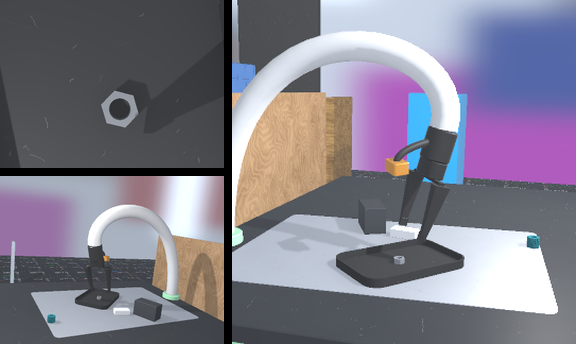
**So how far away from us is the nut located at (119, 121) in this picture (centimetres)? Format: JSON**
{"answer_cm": 16.4}

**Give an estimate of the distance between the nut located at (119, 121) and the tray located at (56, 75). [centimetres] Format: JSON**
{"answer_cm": 4.7}

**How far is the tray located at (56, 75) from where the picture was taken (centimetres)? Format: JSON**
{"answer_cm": 17.6}

